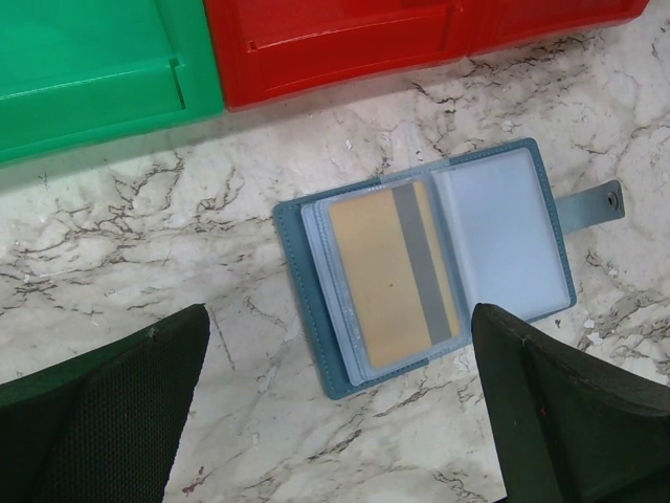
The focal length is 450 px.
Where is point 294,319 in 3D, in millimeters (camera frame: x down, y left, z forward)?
(34, 20, 229)

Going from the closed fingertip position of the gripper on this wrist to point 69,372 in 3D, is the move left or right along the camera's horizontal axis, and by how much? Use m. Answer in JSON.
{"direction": "left", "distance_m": 0.054}

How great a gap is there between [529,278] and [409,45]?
136 mm

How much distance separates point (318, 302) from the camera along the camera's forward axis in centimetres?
22.5

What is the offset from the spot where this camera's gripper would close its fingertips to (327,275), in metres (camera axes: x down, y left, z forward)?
(-0.009, 0.005, 0.075)

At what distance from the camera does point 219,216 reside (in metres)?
0.22

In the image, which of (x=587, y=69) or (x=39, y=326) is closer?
(x=39, y=326)

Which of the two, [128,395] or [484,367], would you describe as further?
[484,367]

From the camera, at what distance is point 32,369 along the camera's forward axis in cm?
19.9

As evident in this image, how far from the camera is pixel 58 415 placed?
0.250 ft

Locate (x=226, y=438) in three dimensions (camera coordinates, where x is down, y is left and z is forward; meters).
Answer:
(0.090, 0.052, 0.220)

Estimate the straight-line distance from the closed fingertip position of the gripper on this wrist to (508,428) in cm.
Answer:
6.1

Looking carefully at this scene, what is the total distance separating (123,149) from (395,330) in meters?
0.15

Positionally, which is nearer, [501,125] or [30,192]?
[30,192]

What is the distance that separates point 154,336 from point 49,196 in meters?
0.13

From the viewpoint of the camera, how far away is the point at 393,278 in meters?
0.23

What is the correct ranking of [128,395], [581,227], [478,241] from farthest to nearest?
[581,227], [478,241], [128,395]

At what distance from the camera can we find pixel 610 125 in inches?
11.10

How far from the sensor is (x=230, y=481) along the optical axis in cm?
22.1

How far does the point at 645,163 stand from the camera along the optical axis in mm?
290

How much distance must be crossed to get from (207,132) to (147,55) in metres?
0.04

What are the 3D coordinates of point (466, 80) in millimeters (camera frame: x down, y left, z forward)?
(-97, -75, 254)

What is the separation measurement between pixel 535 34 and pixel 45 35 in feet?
0.75

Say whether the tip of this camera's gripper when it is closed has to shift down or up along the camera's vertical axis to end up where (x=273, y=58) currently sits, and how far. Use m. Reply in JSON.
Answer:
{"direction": "up", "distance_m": 0.097}

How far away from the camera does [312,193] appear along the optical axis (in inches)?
9.12

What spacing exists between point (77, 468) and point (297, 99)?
0.619ft

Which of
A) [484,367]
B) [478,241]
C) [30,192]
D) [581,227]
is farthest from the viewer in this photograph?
[581,227]
